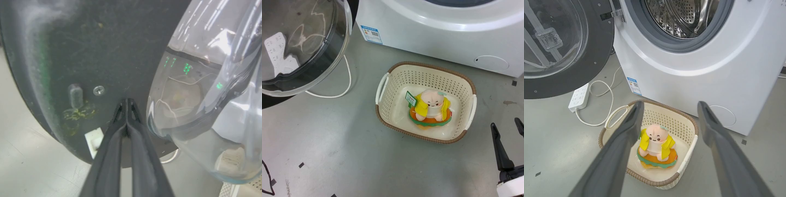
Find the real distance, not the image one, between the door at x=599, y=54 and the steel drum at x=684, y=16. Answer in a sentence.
My estimate is 50.9 cm.
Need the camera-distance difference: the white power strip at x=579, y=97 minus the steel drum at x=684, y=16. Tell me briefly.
Just about 16.7 cm.
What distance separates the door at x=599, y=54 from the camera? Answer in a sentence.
It's 49.9 cm away.
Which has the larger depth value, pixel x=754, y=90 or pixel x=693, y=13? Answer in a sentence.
It's pixel x=693, y=13.
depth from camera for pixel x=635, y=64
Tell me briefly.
Looks like 59.4 cm.
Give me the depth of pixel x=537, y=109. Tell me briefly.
About 93.1 cm.
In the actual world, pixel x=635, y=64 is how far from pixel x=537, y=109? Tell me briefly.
About 80.3 cm apart.
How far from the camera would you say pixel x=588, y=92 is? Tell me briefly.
Around 92.5 cm.
